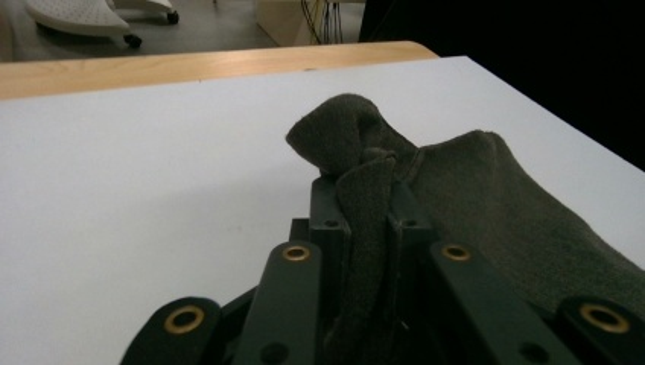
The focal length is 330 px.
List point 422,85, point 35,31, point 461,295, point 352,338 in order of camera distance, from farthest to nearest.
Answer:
1. point 35,31
2. point 422,85
3. point 352,338
4. point 461,295

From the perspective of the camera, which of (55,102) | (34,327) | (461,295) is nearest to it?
(461,295)

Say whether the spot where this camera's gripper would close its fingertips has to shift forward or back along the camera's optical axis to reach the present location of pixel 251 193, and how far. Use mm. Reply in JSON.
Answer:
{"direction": "forward", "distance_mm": 114}

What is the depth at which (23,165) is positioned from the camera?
0.682 feet

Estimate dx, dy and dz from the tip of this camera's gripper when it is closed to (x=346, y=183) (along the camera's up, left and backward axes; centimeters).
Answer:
(0.7, 0.3, 1.9)

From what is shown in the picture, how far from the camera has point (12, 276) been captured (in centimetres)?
16.1

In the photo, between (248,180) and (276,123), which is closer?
(248,180)

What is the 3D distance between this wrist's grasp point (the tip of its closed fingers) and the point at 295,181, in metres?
0.13

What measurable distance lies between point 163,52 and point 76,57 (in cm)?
33.5

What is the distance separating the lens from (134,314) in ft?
0.52

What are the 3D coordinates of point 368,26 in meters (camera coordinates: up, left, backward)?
(0.644, -0.189, -1.357)

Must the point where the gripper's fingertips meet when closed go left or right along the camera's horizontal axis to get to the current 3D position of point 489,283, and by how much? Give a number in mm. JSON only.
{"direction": "right", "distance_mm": 22}

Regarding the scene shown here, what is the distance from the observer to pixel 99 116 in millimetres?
252

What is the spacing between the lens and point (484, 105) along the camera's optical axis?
0.39m

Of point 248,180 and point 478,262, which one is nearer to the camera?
point 478,262

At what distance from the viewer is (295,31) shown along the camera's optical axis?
1.62 meters

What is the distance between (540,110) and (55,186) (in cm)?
50.2

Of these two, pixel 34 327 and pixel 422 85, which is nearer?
pixel 34 327

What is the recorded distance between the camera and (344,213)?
9.1cm

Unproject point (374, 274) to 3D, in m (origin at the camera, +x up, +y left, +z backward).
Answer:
(-0.024, -0.014, -0.086)

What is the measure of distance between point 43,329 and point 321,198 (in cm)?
14.9

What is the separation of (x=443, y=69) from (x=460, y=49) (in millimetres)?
998

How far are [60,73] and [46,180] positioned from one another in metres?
0.17

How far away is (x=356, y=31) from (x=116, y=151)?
2.08 meters

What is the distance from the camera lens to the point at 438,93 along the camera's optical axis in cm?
39.4

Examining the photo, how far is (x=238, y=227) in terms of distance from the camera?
20.7cm

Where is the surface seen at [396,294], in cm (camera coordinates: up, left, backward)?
(-2.7, -1.8, -8.1)
